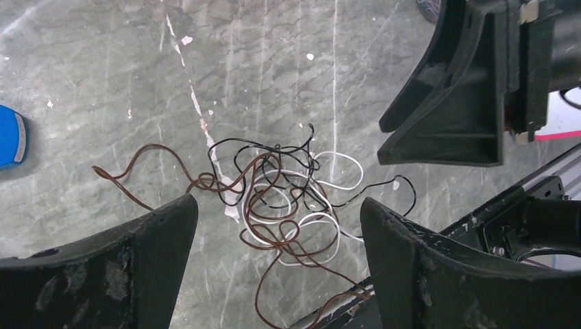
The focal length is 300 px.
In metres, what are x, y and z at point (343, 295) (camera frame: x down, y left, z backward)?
(0.123, -0.051, -0.281)

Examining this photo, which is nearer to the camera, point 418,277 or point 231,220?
point 418,277

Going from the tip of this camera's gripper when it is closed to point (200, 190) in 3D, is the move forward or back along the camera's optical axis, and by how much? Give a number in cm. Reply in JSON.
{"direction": "forward", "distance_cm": 8.3}

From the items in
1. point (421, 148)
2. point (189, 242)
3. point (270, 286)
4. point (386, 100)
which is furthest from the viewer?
point (386, 100)

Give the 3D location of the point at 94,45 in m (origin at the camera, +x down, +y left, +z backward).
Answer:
(-0.086, 0.139, -0.209)

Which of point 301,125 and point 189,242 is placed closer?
point 189,242

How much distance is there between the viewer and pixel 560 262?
425 mm

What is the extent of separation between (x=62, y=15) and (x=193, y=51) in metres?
0.088

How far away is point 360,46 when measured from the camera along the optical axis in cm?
30.9

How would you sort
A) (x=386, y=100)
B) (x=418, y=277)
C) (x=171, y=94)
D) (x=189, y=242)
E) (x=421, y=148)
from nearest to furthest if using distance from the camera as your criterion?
(x=418, y=277)
(x=189, y=242)
(x=421, y=148)
(x=171, y=94)
(x=386, y=100)

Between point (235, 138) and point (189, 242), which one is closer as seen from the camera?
point (189, 242)

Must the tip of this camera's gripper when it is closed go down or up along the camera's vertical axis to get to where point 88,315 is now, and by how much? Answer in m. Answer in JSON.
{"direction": "down", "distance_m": 0.018}

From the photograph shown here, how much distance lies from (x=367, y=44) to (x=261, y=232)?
22.4cm

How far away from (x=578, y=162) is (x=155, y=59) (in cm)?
63.9

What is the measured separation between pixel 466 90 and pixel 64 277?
199mm

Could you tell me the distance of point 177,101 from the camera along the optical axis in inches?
9.04

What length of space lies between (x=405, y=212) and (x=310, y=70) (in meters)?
0.181

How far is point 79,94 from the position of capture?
7.99 inches

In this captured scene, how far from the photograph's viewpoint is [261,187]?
0.254 meters

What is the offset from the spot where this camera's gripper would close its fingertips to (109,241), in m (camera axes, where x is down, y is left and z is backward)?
(0.005, 0.047, 0.064)

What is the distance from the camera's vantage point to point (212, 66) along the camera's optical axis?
24.3 cm

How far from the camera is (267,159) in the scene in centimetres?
25.8

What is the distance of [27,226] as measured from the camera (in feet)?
0.612

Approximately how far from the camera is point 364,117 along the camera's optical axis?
1.000 ft

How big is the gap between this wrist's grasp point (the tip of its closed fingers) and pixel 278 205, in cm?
11.1

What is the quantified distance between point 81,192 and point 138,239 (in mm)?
145

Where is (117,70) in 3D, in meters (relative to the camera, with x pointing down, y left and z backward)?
(-0.070, 0.126, -0.214)
